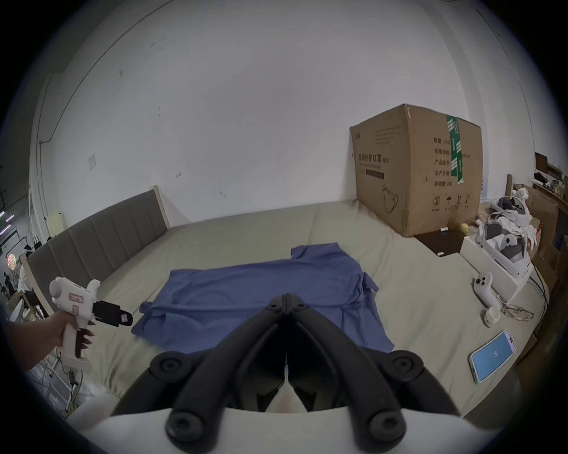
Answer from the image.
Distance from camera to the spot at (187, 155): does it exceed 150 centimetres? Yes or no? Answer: no
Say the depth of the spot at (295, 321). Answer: Looks like 7.8 centimetres.
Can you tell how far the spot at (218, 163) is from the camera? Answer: It's 105.5 centimetres away.
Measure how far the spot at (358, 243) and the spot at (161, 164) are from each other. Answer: Roughly 145.0 centimetres.
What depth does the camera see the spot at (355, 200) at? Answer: It's roughly 105.4 centimetres from the lens.
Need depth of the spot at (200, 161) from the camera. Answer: Around 104.7 centimetres.
